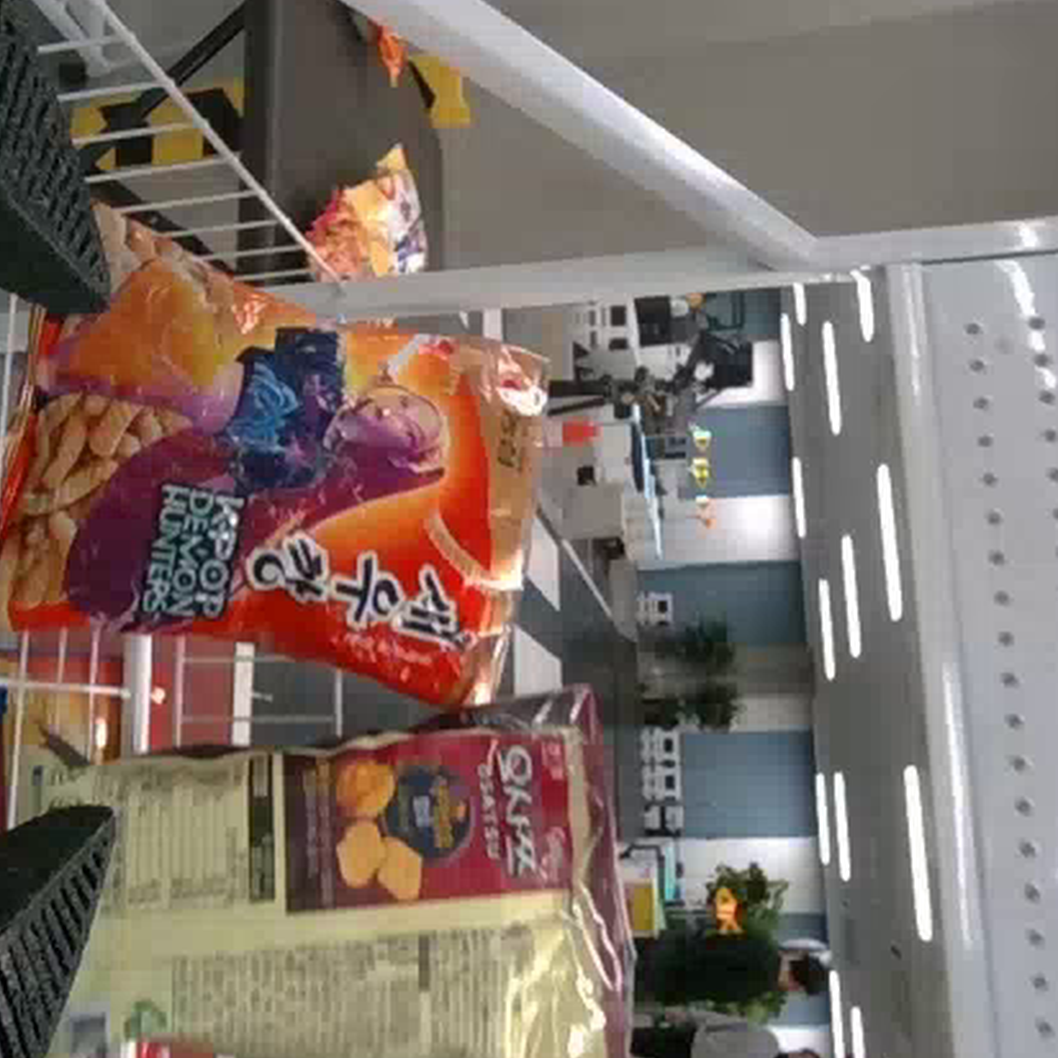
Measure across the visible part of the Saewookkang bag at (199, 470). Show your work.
Actual span ≈ 20.6 cm
Opposite edges: (13, 414), (519, 568)
Span in pixels = √((519 − 13)² + (568 − 414)²) = 529 px
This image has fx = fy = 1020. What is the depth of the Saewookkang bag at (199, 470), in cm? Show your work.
Distance from the camera = focal length × actual span / span in pixels = 1020 × 20.6 / 529 = 39.7 cm
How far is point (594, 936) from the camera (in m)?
0.405
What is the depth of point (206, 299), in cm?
39.1
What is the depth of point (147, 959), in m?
0.343
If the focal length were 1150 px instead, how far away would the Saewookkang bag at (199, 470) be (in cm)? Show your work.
Distance from the camera = focal length × actual span / span in pixels = 1150 × 20.6 / 529 = 44.8 cm
